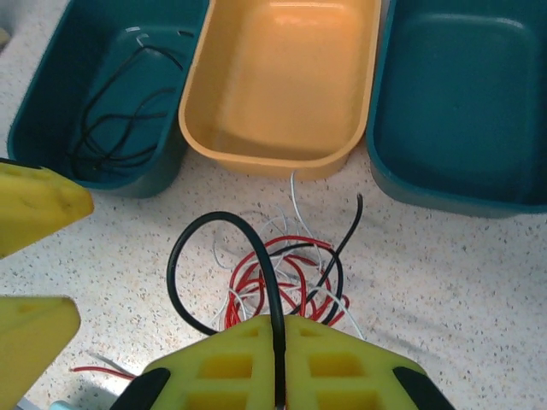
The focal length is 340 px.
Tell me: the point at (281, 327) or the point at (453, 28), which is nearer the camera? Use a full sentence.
Measured from the camera, the closer of the point at (281, 327) and the point at (453, 28) is the point at (281, 327).
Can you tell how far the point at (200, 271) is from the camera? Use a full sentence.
Measured from the camera, the point at (200, 271) is 31.9 centimeters away.
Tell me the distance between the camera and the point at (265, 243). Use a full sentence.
The camera's distance to the point at (265, 243) comes out to 31.7 centimeters.
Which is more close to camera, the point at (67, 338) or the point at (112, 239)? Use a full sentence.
The point at (67, 338) and the point at (112, 239) differ in depth, and the closer of them is the point at (67, 338).
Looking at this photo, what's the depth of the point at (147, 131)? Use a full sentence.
The camera sees the point at (147, 131) at a depth of 37.0 centimeters.
